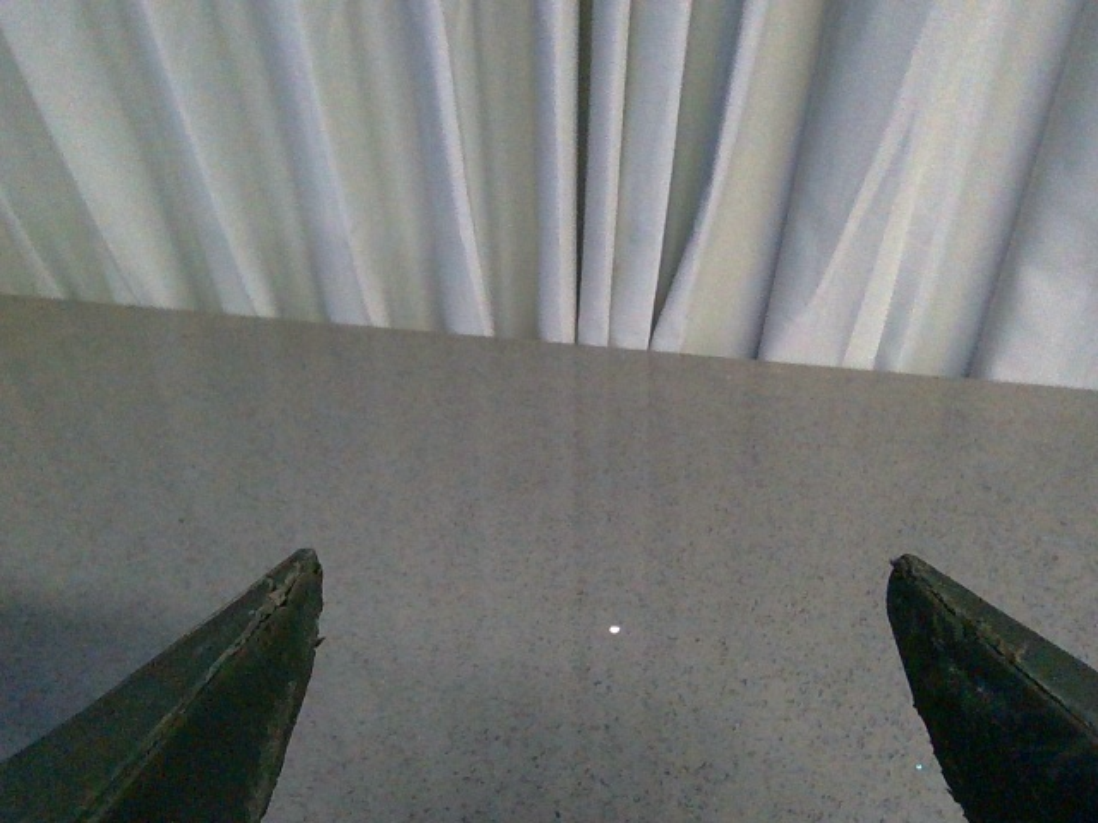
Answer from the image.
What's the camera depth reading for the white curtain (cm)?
The estimated depth of the white curtain from the camera is 50.6 centimeters.

